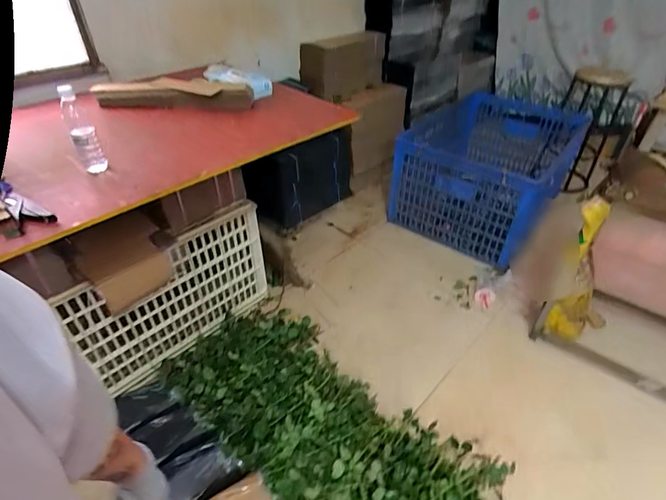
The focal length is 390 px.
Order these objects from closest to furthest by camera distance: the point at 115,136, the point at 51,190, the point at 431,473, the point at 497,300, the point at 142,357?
the point at 51,190, the point at 431,473, the point at 115,136, the point at 142,357, the point at 497,300

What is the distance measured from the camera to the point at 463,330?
1815mm

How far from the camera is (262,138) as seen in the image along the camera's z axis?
1417 mm

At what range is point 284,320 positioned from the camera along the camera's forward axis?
1748mm

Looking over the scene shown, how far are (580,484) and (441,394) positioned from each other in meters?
0.540

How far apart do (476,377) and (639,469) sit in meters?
0.589

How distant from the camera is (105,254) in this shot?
3.998 ft

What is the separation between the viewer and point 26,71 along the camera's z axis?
160.4cm

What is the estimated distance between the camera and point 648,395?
4.895 feet

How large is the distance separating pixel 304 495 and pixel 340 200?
201.7cm

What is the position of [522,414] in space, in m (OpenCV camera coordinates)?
(0.754, 0.658, 1.559)

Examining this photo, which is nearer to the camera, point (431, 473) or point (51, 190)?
point (51, 190)

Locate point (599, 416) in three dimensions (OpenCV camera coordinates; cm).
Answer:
(101.5, 63.2, 148.8)

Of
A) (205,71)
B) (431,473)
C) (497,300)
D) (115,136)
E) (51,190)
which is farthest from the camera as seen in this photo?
(497,300)

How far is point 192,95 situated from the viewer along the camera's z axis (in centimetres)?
149.9

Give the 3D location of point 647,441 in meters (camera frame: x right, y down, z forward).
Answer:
(1.114, 0.677, 1.385)

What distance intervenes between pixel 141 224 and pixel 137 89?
617 millimetres

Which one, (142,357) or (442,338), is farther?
(442,338)

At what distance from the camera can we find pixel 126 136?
1411mm

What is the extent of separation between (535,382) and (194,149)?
1.642m

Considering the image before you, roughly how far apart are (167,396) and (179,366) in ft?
0.395

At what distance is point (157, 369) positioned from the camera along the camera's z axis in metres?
1.463

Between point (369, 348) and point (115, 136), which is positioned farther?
point (369, 348)
